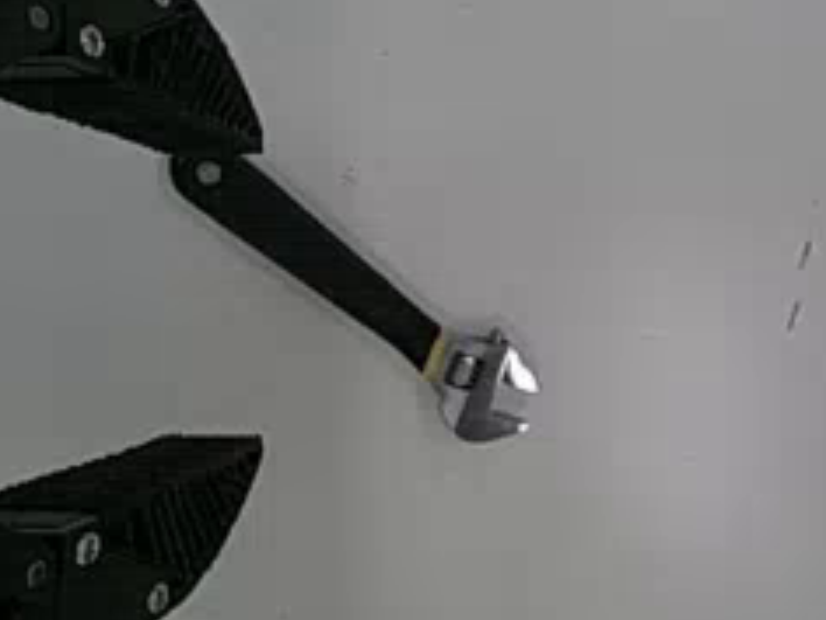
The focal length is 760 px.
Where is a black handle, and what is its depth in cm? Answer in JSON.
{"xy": [222, 183], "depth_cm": 27.8}
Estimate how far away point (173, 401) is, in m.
0.31
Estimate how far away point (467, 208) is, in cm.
32.9
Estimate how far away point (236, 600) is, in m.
0.35
